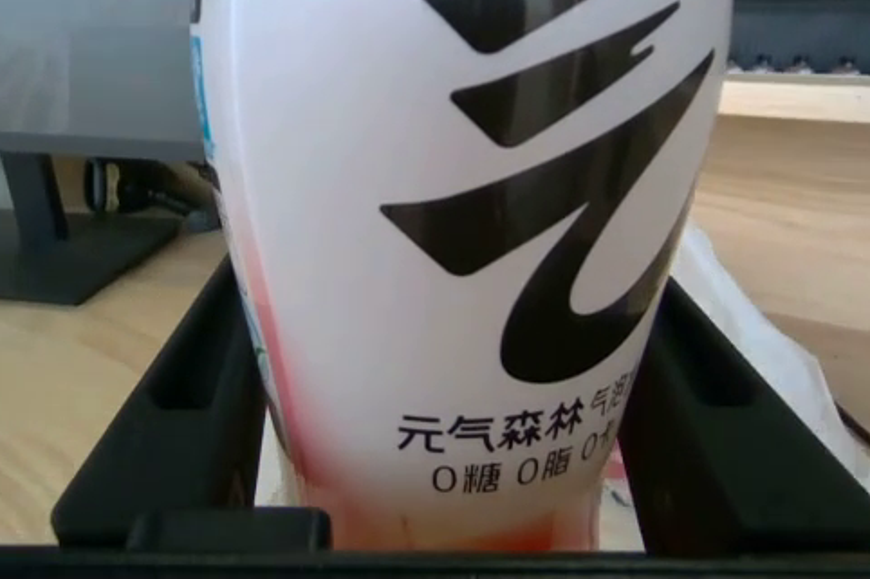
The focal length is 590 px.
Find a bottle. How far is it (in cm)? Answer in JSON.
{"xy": [473, 201], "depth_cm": 6.0}
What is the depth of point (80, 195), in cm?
64.8
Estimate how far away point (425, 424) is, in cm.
7.4
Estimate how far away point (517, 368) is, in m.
0.071
